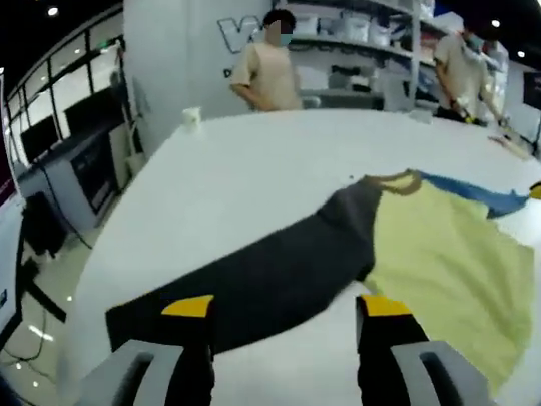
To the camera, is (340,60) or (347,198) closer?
(347,198)

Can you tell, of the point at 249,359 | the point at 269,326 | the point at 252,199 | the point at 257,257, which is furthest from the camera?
the point at 252,199

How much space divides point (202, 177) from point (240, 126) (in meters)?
0.333

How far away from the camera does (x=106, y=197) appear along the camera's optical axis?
1615 millimetres

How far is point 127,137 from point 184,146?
1895 mm

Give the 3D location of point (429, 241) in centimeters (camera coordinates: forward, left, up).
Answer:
(23.8, -22.5, -5.4)

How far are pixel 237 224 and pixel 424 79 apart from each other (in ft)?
10.888

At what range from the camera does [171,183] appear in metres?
0.416

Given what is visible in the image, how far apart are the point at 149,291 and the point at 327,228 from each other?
0.819 feet

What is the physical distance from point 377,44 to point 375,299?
7.848ft

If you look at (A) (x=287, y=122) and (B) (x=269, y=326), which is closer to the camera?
(B) (x=269, y=326)

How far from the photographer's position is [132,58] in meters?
1.493

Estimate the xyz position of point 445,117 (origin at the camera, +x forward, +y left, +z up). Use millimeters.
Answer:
(1056, -1244, 628)

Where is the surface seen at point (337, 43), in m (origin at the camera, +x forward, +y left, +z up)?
(1.653, -0.644, 1.639)

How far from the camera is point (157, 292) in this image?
0.216 m

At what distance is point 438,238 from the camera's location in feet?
0.783

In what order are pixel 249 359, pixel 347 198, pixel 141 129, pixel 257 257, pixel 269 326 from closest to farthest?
pixel 249 359 → pixel 269 326 → pixel 257 257 → pixel 347 198 → pixel 141 129

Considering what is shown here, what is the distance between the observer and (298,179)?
1.282 feet

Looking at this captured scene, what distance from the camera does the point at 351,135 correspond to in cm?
57.3

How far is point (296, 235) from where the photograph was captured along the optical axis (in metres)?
0.279

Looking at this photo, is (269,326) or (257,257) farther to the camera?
(257,257)

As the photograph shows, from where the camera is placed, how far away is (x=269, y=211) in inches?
12.82

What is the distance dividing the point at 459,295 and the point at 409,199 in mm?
192
